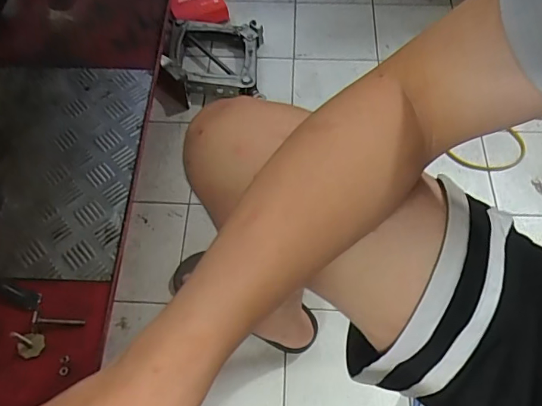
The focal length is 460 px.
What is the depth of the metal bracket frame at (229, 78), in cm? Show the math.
Endpoints: (169, 42), (262, 42)
True span ≈ 21.8 cm
Span in the image = 262 − 169 = 93 px
Depth = focal length × true span / span in the image = 460 × 21.8 / 93 = 107.8 cm
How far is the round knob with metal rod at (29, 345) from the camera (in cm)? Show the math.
Endpoints: (10, 337), (44, 337)
True span ≈ 4.3 cm
Span in the image = 44 − 10 = 34 px
Depth = focal length × true span / span in the image = 460 × 4.3 / 34 = 58.2 cm
